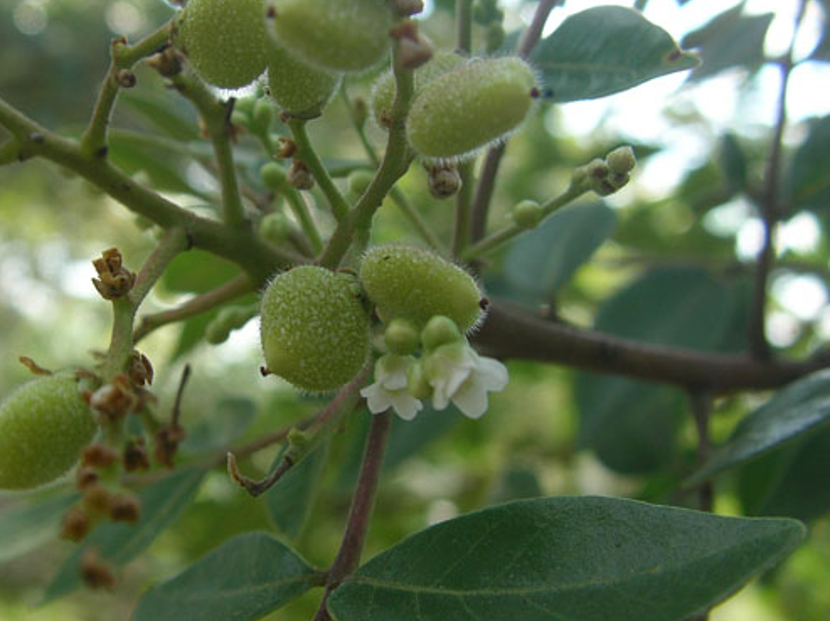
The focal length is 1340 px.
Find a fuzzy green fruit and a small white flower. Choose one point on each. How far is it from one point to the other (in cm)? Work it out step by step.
Fuzzy green fruit: at (470, 106), depth ≈ 11.4 cm
Small white flower: at (463, 377), depth ≈ 11.3 cm
Difference in the image plane ≈ 2.3 cm
Depth difference = 11.4 − 11.3 = 0.1 cm
Total distance = √(difference in the image plane² + depth difference²) = √(2.3² + 0.1²) = 2.3 cm
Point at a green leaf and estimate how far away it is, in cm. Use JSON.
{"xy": [554, 578], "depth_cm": 11.7}
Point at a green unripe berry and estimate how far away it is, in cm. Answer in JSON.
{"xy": [418, 286], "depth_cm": 11.8}
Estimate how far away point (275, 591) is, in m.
0.14
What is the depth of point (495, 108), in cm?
11.5
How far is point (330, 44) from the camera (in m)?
0.11
